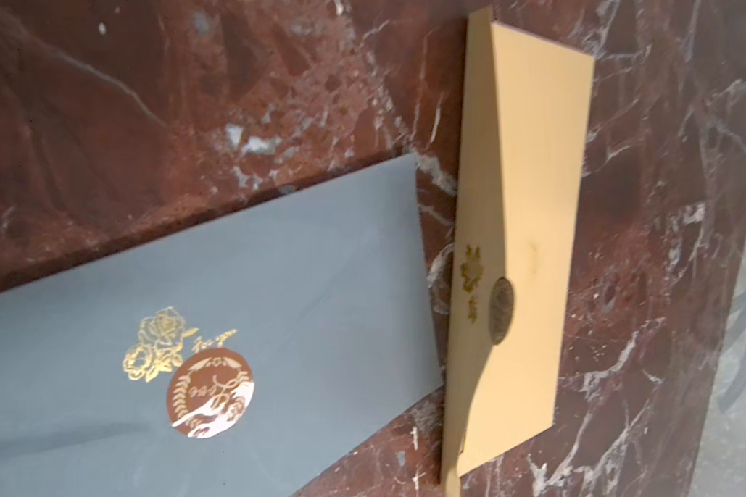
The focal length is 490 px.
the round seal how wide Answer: 28 millimeters
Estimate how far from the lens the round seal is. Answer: 168 millimeters
